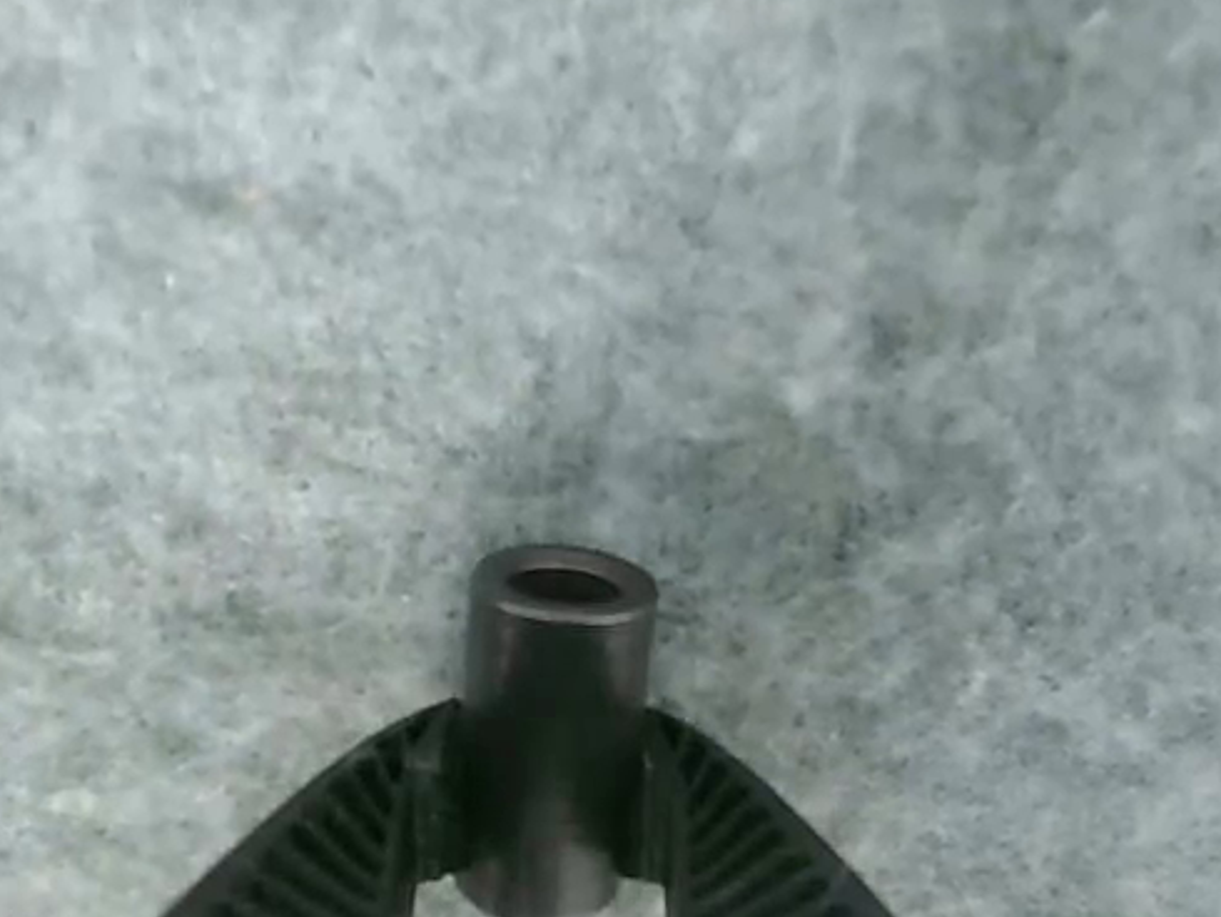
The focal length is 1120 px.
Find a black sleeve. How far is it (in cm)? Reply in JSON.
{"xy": [554, 684], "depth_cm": 10.8}
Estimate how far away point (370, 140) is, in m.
0.118
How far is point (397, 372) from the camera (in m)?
0.123
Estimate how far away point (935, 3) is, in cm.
11.7
